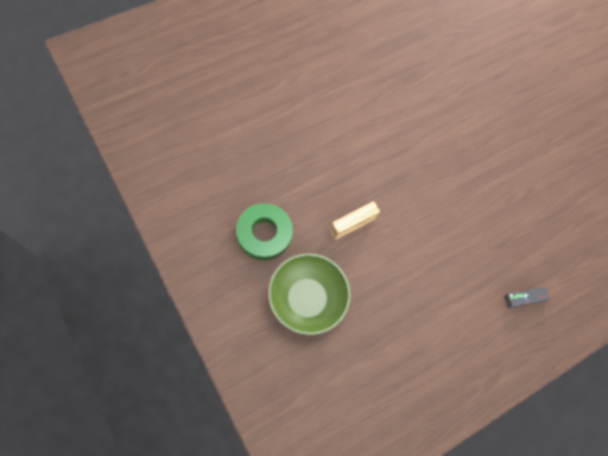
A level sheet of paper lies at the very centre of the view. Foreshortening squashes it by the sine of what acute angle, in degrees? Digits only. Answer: 70
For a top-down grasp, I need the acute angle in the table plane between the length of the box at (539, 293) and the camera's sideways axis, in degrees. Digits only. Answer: 11
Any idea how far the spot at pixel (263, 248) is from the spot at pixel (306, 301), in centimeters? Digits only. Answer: 8.3
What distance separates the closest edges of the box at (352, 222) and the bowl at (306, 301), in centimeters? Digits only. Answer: 3.6
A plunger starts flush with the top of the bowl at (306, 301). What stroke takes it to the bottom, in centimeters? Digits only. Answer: 2.7
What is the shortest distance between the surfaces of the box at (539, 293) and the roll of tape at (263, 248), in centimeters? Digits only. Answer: 27.9
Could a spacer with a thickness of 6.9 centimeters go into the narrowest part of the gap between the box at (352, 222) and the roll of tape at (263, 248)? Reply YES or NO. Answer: NO
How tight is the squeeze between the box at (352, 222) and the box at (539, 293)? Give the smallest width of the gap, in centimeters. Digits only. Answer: 18.9
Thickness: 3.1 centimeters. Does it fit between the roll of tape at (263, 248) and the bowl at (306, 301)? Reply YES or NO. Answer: NO
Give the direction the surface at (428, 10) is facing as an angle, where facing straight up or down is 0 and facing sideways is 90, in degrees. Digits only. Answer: 0
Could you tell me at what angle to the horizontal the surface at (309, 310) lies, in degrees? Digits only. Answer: 2
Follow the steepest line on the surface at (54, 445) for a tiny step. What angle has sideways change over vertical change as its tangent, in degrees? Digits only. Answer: 0
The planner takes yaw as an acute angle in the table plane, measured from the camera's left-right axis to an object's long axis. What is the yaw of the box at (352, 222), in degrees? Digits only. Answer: 29
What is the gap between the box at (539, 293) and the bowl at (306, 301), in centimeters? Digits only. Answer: 20.3
